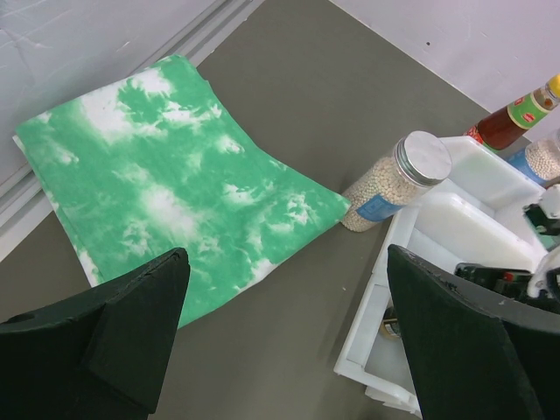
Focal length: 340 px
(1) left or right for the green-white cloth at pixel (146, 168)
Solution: left
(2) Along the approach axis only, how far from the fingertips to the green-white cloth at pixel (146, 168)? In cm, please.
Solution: 18.1 centimeters
